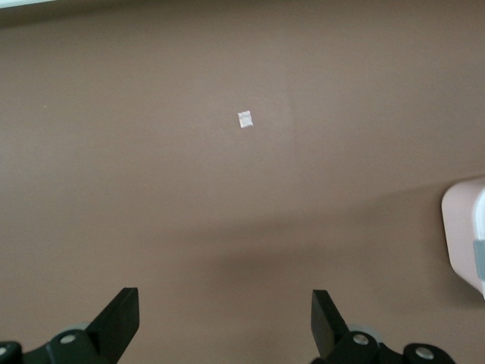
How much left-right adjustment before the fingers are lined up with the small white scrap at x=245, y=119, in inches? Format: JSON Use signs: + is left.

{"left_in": -0.4}

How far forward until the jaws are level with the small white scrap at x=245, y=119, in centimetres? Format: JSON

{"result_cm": 39.7}

